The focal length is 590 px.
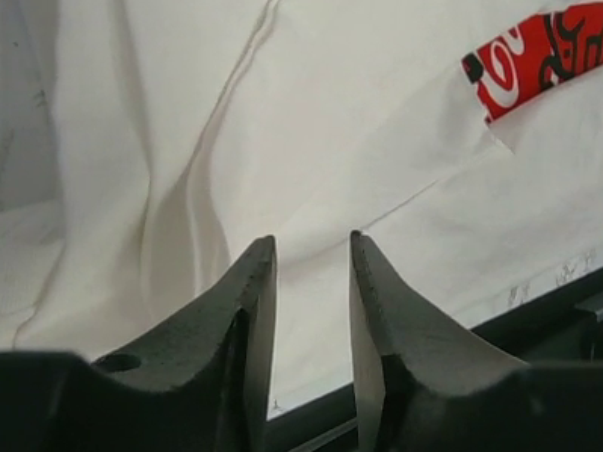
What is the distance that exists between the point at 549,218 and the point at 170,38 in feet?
1.002

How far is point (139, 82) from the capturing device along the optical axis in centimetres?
20.1

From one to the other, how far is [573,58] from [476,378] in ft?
1.283

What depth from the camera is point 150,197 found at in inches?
8.36

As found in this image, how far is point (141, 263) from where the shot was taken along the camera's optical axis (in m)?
0.215

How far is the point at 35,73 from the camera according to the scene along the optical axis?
0.179 m

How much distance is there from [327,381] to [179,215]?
119 mm

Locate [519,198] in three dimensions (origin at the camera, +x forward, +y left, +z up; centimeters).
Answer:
(37.8, -14.0, 1.8)

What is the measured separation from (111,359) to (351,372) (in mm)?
233

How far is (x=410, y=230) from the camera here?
0.310m

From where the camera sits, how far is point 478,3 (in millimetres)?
294

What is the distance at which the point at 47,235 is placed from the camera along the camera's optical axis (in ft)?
0.629

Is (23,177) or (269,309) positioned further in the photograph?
(23,177)

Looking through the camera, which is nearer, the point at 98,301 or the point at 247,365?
the point at 247,365

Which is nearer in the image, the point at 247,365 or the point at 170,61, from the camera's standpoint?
the point at 247,365

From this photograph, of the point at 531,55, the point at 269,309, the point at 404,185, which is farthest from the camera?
the point at 531,55

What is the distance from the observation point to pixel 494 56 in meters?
0.334

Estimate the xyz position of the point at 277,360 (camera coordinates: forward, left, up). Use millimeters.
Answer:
(266, 11, -59)

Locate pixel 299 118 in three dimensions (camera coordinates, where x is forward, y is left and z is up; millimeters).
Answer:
(249, 1, 46)

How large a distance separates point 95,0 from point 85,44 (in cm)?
1.5

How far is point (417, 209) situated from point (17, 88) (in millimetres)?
202

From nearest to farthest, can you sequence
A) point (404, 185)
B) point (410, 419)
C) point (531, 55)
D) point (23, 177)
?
point (410, 419)
point (23, 177)
point (404, 185)
point (531, 55)

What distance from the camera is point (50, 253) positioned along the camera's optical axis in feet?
0.635
